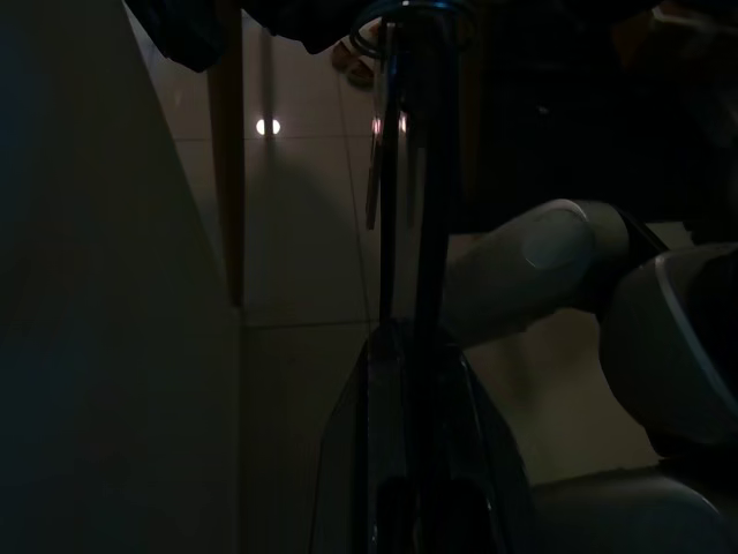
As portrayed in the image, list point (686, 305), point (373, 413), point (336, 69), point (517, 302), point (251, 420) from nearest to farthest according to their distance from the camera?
point (373, 413)
point (686, 305)
point (517, 302)
point (251, 420)
point (336, 69)

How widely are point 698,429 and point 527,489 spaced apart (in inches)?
9.78

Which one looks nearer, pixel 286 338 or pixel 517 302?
pixel 517 302

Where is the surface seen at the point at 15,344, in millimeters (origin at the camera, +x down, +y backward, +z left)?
(30, -199, 158)

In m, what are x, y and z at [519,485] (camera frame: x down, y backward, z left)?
(0.031, -0.067, -0.022)

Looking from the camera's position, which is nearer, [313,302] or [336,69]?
[313,302]

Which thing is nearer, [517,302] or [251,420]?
[517,302]

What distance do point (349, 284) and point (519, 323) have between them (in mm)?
587

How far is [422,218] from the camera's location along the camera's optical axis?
0.271 ft

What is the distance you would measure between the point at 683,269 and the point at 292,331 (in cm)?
71.5

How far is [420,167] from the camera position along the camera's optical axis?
0.087 metres

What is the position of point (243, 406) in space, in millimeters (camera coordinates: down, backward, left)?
(232, -809, 228)

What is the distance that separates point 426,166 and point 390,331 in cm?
3.4

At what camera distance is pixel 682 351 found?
9.67 inches

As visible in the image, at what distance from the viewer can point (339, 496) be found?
6.7 centimetres

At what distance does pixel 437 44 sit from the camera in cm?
8.7

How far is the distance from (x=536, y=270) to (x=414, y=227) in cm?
28.0

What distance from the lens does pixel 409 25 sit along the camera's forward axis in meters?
0.091

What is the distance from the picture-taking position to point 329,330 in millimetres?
892

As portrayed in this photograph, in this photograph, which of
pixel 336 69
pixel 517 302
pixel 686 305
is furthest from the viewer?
pixel 336 69

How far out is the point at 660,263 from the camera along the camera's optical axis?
0.896ft

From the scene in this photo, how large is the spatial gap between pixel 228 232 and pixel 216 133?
0.543ft

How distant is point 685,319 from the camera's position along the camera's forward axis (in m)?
0.245
